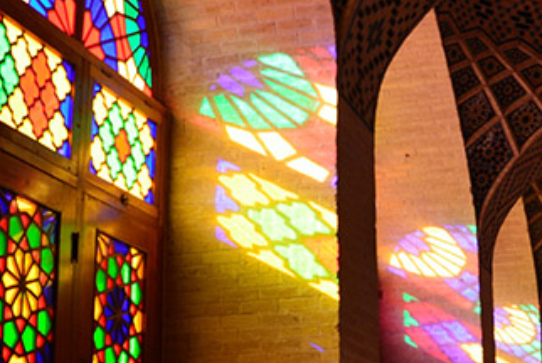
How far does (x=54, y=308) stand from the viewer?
16.0 feet

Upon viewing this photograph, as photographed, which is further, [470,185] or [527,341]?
[527,341]

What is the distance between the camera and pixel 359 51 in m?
6.21

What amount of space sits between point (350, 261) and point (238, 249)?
0.59m

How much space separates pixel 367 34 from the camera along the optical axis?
20.7 ft

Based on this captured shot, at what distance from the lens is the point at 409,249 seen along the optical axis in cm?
1001

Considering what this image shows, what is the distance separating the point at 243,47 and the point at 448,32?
11.9 ft

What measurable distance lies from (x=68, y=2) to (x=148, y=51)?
0.81 meters

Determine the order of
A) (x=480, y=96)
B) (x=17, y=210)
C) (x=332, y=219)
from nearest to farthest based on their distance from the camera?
(x=17, y=210) < (x=332, y=219) < (x=480, y=96)

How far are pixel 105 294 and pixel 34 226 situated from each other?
2.19 ft

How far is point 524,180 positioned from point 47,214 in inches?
249

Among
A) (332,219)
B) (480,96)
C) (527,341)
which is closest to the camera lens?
(332,219)

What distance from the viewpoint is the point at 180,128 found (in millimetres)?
6129

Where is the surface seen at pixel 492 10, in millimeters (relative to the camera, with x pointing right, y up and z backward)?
(1847, 1434, -9140)

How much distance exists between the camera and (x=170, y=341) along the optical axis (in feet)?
18.9

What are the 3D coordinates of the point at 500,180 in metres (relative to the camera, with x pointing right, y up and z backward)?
(2.09, 0.01, -9.90)

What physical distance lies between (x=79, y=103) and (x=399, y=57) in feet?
15.0

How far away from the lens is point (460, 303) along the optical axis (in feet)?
31.7

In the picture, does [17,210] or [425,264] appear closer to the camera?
[17,210]

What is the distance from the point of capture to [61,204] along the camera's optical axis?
16.4ft

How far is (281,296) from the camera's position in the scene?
5628 millimetres

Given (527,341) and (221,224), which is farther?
(527,341)

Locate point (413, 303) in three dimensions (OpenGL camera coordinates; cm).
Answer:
(128, -111, -989)
